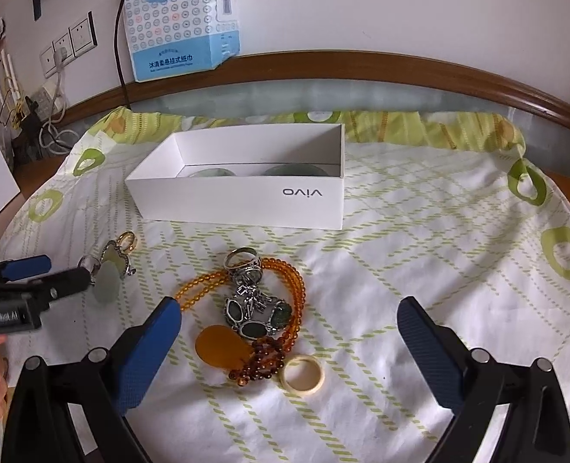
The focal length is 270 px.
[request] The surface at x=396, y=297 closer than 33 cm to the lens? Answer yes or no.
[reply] Yes
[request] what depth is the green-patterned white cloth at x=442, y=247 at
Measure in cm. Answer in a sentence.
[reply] The range from the camera to the green-patterned white cloth at x=442, y=247 is 17.0 cm.
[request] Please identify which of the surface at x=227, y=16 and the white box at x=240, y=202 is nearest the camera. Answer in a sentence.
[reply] The surface at x=227, y=16 and the white box at x=240, y=202 differ in depth, and the closer of them is the white box at x=240, y=202.
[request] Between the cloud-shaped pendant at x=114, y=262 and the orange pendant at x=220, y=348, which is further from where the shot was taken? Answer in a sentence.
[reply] Between the cloud-shaped pendant at x=114, y=262 and the orange pendant at x=220, y=348, the one that lies farther from the camera is the cloud-shaped pendant.
